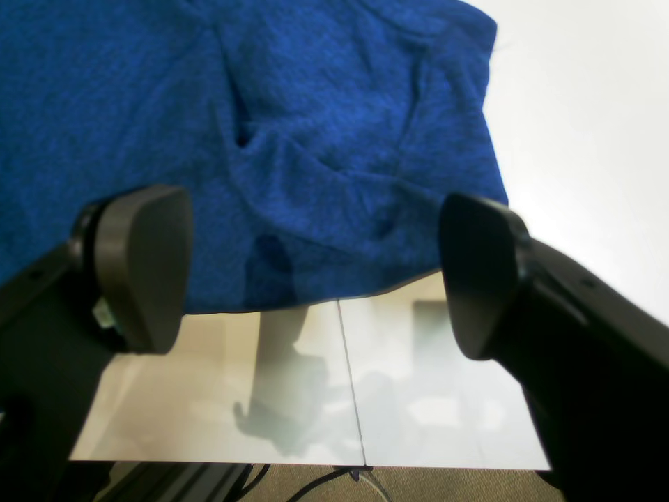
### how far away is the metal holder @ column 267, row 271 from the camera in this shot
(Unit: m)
Metal holder not found.

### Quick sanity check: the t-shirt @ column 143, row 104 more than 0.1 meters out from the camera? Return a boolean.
True

